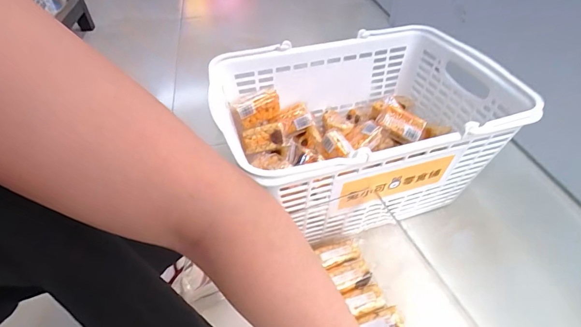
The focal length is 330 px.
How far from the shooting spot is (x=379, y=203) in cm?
49.6

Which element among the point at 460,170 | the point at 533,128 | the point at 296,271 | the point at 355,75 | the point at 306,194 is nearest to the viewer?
the point at 296,271

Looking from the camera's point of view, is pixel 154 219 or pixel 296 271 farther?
pixel 296 271

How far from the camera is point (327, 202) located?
44.6 cm

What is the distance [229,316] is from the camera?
445 millimetres

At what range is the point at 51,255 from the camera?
21.5 centimetres

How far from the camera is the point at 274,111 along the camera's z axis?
0.600m

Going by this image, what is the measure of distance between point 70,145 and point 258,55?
463mm

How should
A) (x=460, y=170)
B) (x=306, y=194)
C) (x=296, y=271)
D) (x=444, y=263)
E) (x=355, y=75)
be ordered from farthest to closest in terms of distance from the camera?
1. (x=355, y=75)
2. (x=444, y=263)
3. (x=460, y=170)
4. (x=306, y=194)
5. (x=296, y=271)

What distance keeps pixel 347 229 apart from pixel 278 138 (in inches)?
7.76

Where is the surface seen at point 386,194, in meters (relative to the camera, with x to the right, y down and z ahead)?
(0.143, 0.045, 0.485)

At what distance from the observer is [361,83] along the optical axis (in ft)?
2.153

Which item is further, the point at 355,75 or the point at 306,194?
the point at 355,75

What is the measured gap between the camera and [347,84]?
65.0 cm

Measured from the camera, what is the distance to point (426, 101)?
25.82 inches

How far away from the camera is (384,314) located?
1.408 ft

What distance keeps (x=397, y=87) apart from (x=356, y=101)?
86 millimetres

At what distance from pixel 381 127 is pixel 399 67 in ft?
0.555

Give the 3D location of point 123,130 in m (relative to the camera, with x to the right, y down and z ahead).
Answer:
(-0.076, -0.015, 0.148)

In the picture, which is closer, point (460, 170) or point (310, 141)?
point (460, 170)

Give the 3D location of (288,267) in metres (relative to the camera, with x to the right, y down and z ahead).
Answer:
(-0.001, 0.062, 0.197)

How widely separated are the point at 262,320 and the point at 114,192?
0.410 feet

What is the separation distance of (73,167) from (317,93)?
0.539 meters
